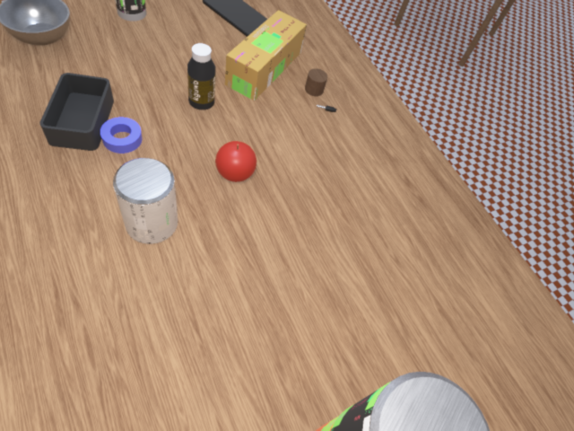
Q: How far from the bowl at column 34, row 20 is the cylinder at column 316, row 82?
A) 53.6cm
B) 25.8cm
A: A) 53.6cm
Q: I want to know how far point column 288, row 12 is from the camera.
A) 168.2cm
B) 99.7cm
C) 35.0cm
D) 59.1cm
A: B) 99.7cm
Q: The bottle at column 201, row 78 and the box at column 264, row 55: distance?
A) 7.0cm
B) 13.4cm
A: B) 13.4cm
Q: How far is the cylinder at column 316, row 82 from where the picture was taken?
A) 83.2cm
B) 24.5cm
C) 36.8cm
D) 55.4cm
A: A) 83.2cm
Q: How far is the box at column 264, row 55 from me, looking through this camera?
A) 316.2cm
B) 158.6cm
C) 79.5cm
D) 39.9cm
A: C) 79.5cm
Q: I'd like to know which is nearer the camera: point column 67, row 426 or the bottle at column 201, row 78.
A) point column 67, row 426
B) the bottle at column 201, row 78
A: A) point column 67, row 426
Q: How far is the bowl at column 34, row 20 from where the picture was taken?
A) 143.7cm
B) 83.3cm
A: B) 83.3cm
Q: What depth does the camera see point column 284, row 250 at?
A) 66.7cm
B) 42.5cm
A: A) 66.7cm
